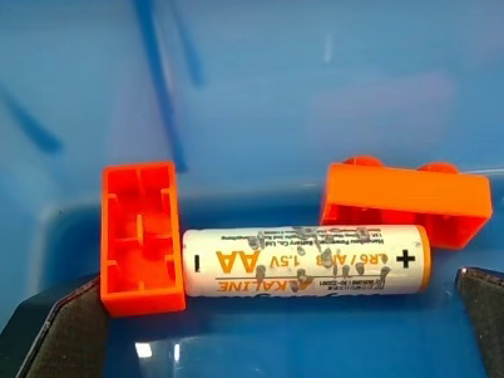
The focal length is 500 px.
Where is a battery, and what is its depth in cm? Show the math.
Location: (305, 263)
Edges: (183, 264), (430, 258)
Size in the image = sqrt((430 - 183)^2 + (264 - 258)^2) = 247 px
Physical size: about 5.2 cm
Distance = focal length * physical size / size in the image = 500 * 5.2 / 247 = 10.5 cm
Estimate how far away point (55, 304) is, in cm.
7.9
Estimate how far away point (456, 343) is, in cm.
10.7
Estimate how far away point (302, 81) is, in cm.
10.0
